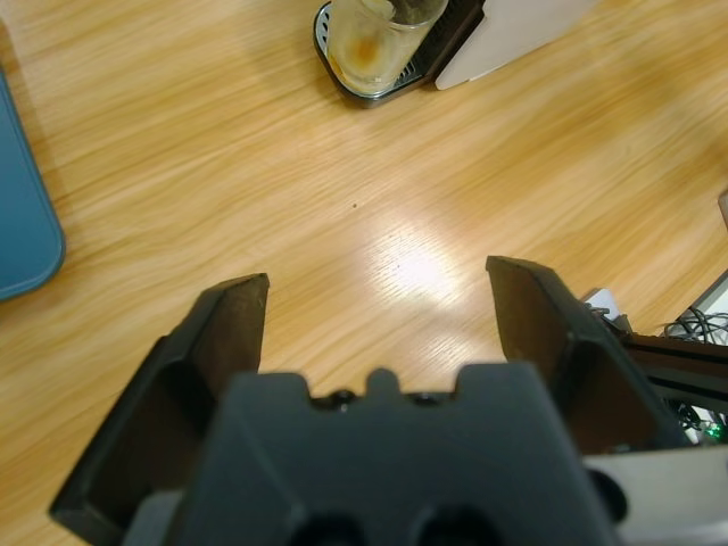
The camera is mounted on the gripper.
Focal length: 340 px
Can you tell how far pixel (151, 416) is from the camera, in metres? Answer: 0.067
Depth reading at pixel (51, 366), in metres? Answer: 0.245
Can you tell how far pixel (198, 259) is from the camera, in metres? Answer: 0.273
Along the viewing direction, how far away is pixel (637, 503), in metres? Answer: 0.045
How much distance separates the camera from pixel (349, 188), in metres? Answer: 0.307
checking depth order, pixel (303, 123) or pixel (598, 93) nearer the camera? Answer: pixel (303, 123)
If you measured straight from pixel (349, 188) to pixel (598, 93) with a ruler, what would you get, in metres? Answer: 0.326
